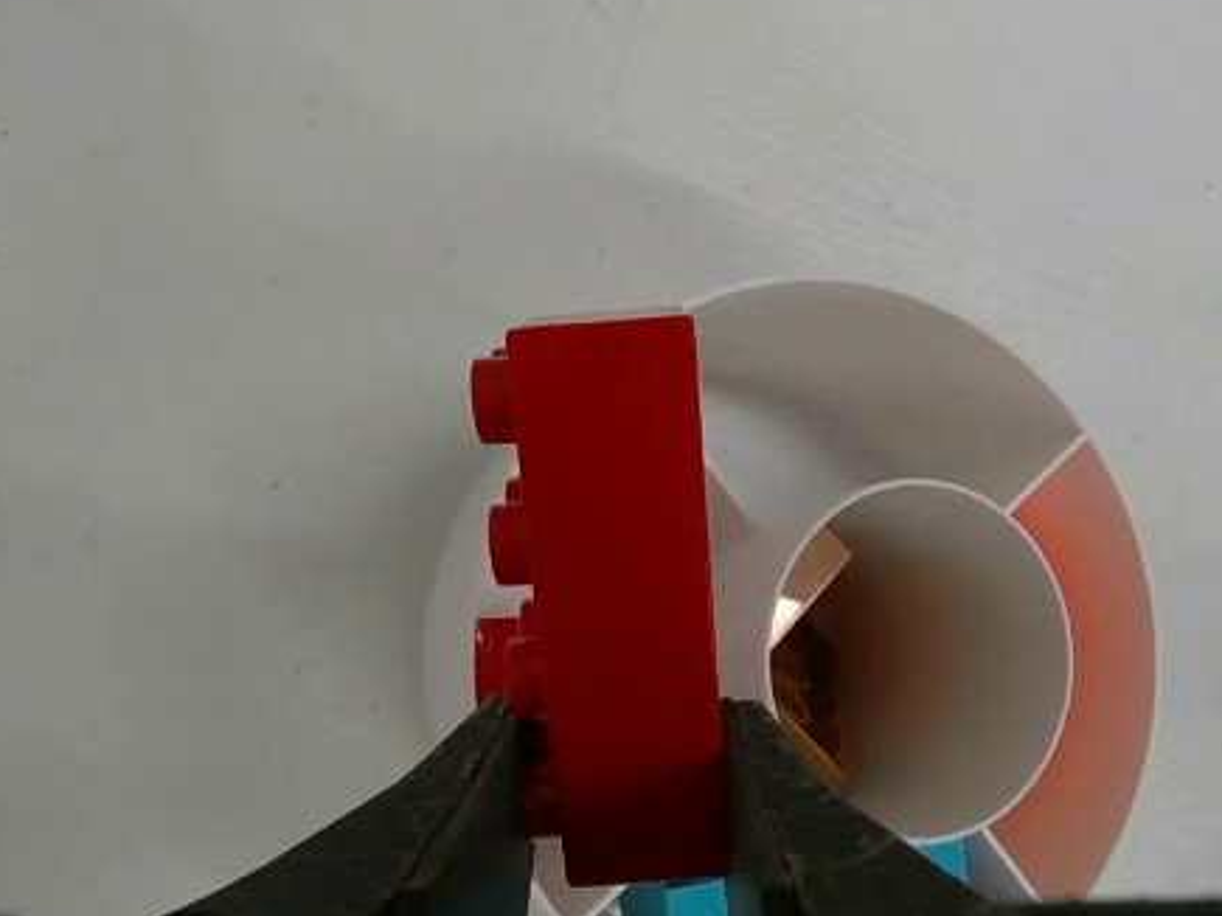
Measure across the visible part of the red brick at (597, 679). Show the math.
Physical span: about 6.4 cm
Endpoints: (575, 321), (611, 884)
Span in pixels = sqrt((611 - 575)^2 + (884 - 321)^2) = 564 px
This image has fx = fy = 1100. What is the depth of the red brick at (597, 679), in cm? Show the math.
Depth = focal length * physical span / span in pixels = 1100 * 6.4 / 564 = 12.5 cm
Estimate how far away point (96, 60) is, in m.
0.253
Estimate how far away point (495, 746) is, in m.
0.121
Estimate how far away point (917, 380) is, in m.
0.247
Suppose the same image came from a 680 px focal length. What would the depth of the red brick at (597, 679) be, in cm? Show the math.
Depth = focal length * physical span / span in pixels = 680 * 6.4 / 564 = 7.7 cm
